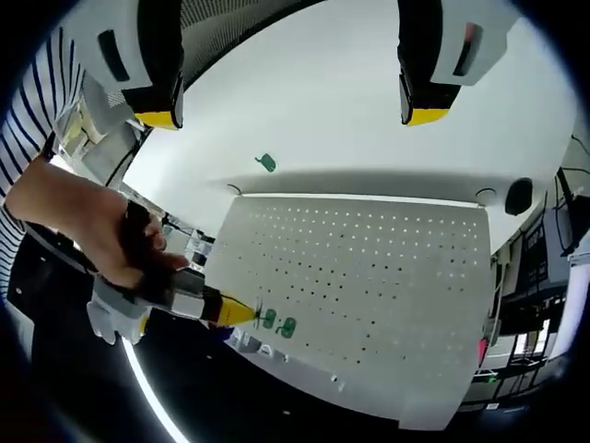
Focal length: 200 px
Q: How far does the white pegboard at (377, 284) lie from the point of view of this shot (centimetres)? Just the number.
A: 31.5
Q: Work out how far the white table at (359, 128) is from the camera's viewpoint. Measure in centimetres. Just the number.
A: 26.3
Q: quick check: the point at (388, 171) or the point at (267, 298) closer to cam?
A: point at (388, 171)
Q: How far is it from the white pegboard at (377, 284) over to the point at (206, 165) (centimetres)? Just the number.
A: 54.0
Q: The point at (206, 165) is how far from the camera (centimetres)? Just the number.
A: 53.1
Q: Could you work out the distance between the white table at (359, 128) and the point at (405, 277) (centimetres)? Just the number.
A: 26.2
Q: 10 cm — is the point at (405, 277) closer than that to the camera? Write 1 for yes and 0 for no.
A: 0
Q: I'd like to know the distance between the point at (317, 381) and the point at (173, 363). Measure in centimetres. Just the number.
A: 218.6
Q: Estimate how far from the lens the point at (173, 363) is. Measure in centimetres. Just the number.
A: 190.0
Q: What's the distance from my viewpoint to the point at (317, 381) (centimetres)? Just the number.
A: 206.7
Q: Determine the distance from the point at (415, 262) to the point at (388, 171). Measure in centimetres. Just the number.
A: 17.5
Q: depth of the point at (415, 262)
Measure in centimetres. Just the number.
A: 29.7
